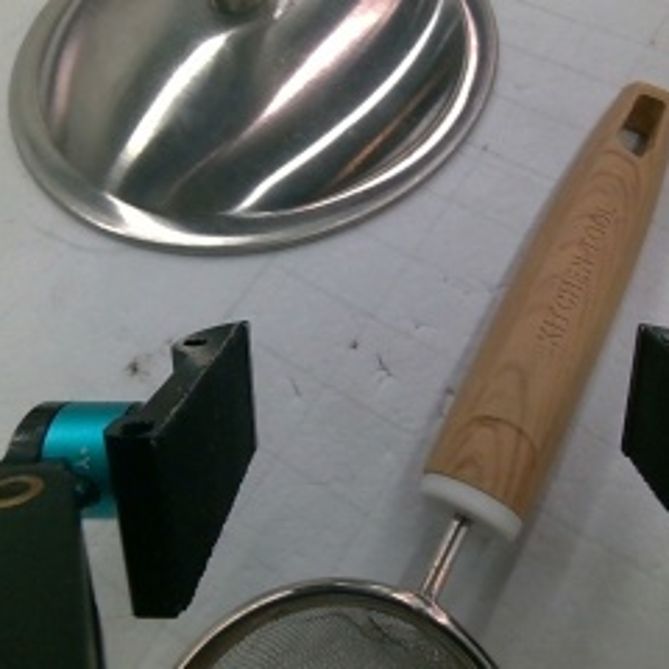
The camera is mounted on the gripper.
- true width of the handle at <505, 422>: 0.022 m
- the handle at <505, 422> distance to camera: 0.114 m
